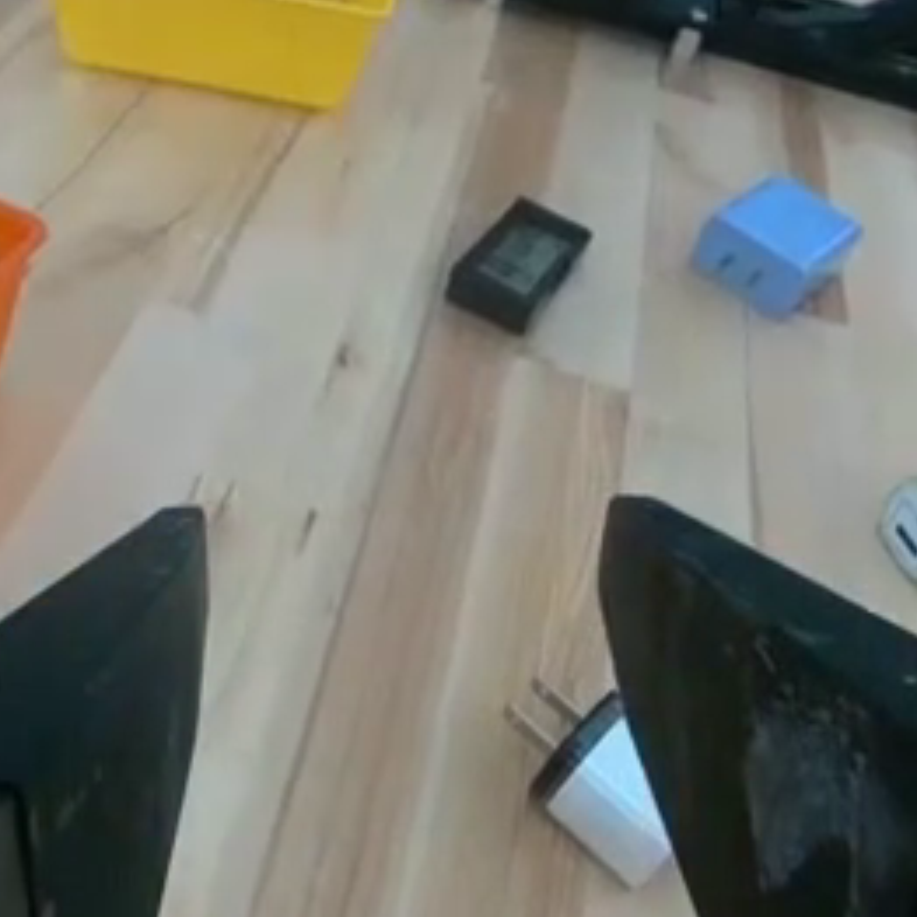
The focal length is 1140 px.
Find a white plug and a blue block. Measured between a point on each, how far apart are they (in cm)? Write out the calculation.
White plug: at (593, 785), depth ≈ 27.0 cm
Blue block: at (778, 239), depth ≈ 45.2 cm
Difference in the image plane ≈ 19.1 cm
Depth difference = 45.2 - 27.0 = 18.2 cm
Straight-line distance = √(difference in the image plane² + depth difference²) = √(19.1² + 18.2²) = 26.4 cm
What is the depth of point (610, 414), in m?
0.402
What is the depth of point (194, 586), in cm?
9.3
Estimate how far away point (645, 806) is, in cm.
26.6
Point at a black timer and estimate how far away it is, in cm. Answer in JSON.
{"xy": [512, 264], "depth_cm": 43.2}
